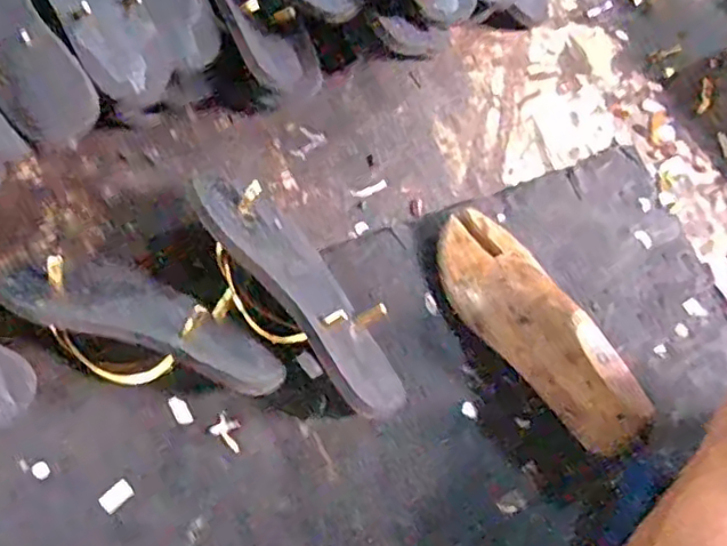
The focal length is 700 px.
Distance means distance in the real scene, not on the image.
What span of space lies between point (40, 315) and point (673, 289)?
0.552 meters

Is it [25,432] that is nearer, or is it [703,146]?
[25,432]

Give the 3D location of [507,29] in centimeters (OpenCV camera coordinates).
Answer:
(15.6, -26.4, 76.0)

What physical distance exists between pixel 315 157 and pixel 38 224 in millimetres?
278

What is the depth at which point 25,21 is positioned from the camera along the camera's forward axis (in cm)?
59.0

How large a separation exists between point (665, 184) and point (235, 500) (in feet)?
1.634

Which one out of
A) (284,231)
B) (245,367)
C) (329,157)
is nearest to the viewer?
(245,367)

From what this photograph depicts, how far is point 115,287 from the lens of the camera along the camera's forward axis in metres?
0.621

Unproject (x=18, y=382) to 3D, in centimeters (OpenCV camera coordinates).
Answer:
(-28.9, 9.1, 58.8)

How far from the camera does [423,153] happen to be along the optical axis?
2.297 ft

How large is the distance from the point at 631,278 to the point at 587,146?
0.149 m

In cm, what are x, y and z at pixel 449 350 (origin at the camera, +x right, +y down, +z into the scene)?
(7.5, 6.7, 61.0)

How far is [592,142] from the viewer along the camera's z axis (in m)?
0.706

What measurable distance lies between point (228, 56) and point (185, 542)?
17.02 inches

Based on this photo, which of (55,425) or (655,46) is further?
(655,46)

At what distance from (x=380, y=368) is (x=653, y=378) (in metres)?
0.233

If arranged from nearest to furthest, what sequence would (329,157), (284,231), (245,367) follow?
1. (245,367)
2. (284,231)
3. (329,157)

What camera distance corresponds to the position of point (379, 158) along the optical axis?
69.5 cm

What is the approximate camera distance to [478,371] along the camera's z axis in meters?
0.601

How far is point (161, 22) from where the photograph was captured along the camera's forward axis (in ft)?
2.057

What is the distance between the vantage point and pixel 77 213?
0.681 meters

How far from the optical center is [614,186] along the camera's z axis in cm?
67.1

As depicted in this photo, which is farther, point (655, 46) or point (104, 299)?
point (655, 46)
